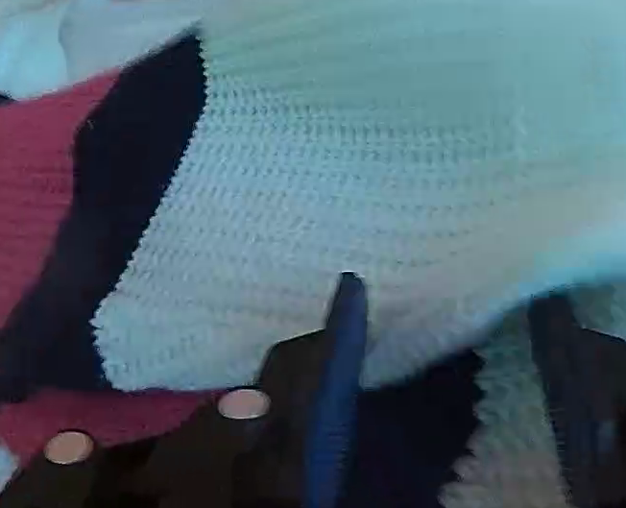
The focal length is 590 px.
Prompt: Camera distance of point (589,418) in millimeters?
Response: It's about 76 mm away.

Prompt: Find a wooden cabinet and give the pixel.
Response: I can't see the wooden cabinet here.

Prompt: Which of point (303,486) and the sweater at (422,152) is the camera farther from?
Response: The sweater at (422,152) is deeper.

